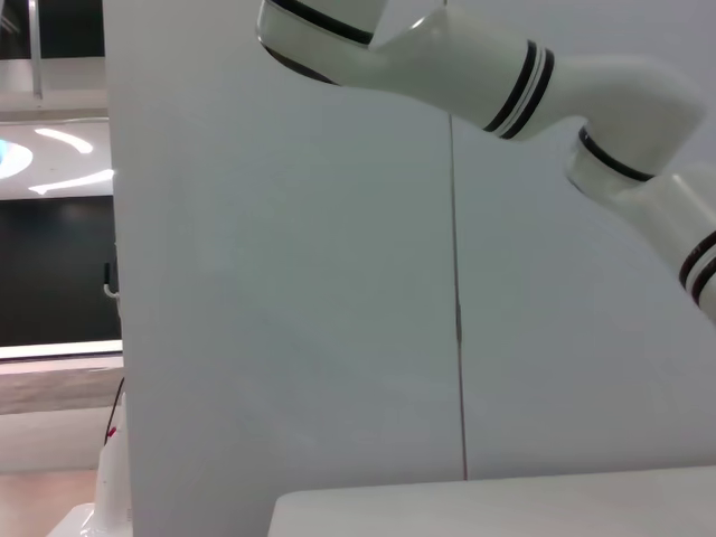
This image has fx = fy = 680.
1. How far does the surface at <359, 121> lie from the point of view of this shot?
745 millimeters.
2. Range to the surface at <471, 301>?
763 millimeters.
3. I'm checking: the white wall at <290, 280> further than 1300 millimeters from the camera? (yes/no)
No.
